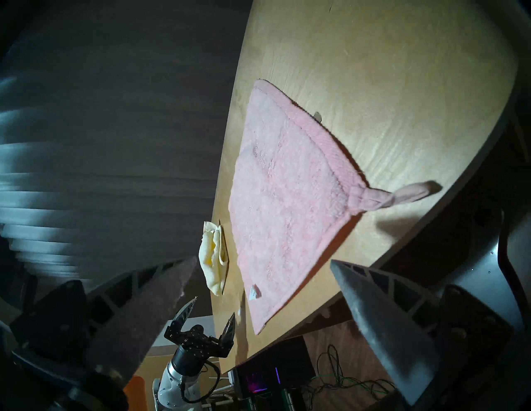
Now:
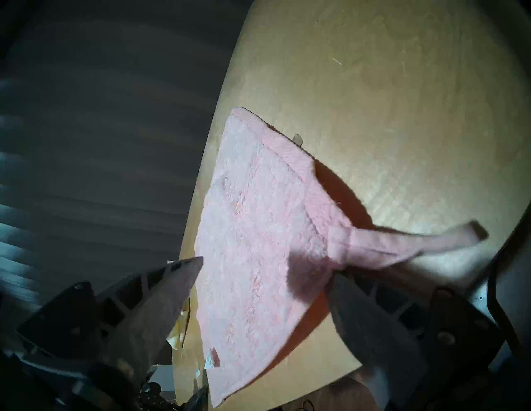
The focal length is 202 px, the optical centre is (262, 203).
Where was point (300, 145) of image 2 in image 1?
[320, 121]
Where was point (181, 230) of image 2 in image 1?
[209, 195]
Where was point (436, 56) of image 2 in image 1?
[416, 61]
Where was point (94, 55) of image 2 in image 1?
[106, 36]
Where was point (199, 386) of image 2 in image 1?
[238, 321]
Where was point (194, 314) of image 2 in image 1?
[234, 263]
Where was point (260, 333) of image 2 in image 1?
[294, 262]
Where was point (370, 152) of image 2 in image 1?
[369, 131]
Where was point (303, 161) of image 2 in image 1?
[322, 135]
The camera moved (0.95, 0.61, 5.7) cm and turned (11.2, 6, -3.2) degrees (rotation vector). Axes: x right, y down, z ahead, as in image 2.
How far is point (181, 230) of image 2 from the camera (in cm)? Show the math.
Match in image 1: (209, 195)
Lens distortion: small
Without the rotation = (209, 195) rotated by (-11.2, -6, 3.2) degrees = (184, 231)
Shift in x = 184 - 181 = 3 px, too small to triangulate
Depth by eye ≈ 141.9 cm
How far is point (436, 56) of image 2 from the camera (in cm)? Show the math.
Match in image 1: (416, 61)
Lens distortion: too large to triangulate
Depth by eye ≈ 6.9 cm
